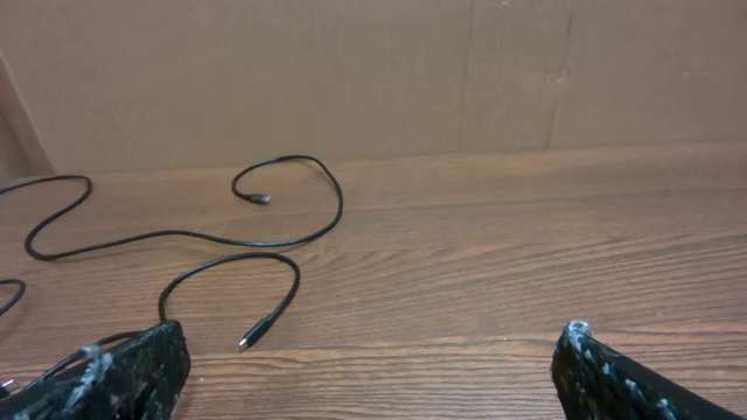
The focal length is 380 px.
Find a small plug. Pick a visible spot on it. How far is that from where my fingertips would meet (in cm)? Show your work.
Where the fingertips would meet: pixel (370, 345), depth ≈ 9.5 cm
Small plug: pixel (260, 328), depth ≈ 31.0 cm
Forward = object depth − fingertip depth = 31.0 − 9.5 = 21.5 cm
Right of the fingertips ≈ -9.2 cm
Down from the fingertips ≈ 6.2 cm
Straight-line distance = √(forward² + right² + down²) = √(21.5² + (-9.2)² + 6.2²) = 24.2 cm
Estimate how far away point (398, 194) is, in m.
0.511
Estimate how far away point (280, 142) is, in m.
0.605
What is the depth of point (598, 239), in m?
0.404
